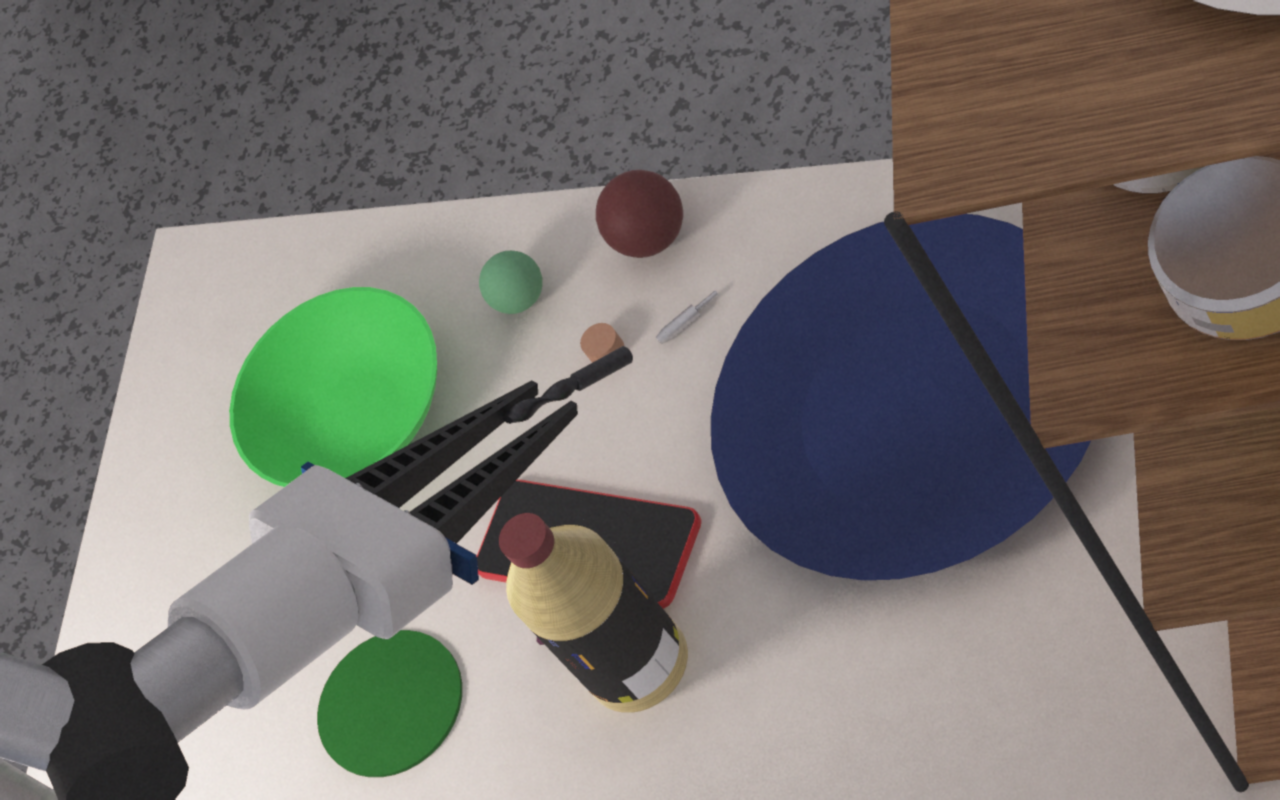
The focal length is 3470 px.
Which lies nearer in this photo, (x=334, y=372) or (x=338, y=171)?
(x=334, y=372)

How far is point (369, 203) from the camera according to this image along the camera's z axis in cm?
348.2

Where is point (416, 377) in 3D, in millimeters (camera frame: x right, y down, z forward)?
(-151, -15, 2338)

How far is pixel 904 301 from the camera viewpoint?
2.221 m

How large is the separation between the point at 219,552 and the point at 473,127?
120.2 cm

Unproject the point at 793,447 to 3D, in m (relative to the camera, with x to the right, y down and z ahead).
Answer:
(0.097, 0.030, 2.198)

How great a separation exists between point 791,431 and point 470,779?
0.299 metres

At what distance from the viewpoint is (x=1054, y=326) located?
1.671 metres

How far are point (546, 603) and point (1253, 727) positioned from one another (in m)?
0.417

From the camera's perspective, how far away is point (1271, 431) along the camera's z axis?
183.5 cm

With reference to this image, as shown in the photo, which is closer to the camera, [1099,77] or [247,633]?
[1099,77]

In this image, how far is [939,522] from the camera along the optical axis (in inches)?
83.73

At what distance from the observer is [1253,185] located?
1.625 m

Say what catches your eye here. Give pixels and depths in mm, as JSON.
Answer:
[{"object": "bowl", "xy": [334, 385], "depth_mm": 2369}, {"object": "ball", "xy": [510, 282], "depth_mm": 2310}]

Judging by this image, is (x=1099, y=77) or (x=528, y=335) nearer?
(x=1099, y=77)

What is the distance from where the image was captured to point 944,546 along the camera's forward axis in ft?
6.915

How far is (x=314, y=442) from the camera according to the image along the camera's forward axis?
235.1cm

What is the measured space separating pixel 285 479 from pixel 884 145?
1.106 metres
